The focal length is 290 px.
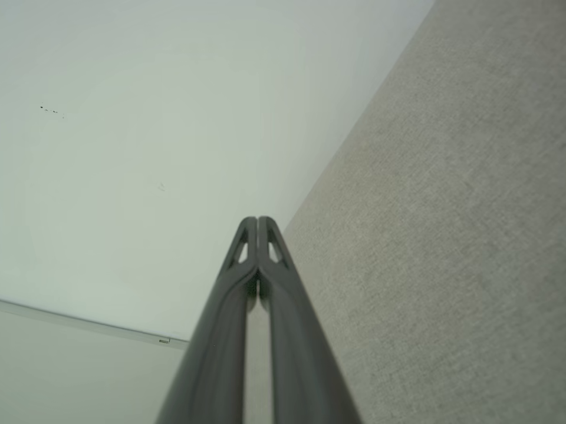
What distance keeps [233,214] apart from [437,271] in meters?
0.55

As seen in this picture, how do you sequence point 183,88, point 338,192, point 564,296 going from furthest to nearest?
point 183,88, point 338,192, point 564,296

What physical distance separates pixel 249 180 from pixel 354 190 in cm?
36.0

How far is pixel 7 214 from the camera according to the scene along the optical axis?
26.20 inches

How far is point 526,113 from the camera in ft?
0.59

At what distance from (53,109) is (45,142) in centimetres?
8.0

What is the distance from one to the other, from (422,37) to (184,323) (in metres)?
0.99

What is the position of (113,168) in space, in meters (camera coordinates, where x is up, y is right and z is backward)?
(0.100, -0.386, -0.618)

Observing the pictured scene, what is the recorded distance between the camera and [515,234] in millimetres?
164

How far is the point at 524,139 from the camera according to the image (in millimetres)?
176

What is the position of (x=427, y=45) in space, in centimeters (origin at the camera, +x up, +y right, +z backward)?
(17.6, 15.1, -31.1)

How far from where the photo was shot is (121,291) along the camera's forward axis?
859 mm

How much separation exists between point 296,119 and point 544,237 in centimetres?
48.0

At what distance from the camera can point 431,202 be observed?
22.0cm

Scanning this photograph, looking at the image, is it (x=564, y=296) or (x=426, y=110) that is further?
(x=426, y=110)

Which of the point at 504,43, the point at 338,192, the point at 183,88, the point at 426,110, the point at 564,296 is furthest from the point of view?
the point at 183,88

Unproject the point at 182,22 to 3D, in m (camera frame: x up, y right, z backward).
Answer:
(0.327, -0.172, -0.471)

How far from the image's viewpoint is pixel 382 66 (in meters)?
0.53

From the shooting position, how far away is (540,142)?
16.7cm

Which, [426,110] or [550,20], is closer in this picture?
[550,20]

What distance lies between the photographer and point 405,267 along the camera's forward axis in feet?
0.72

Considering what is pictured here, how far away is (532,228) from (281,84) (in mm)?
473
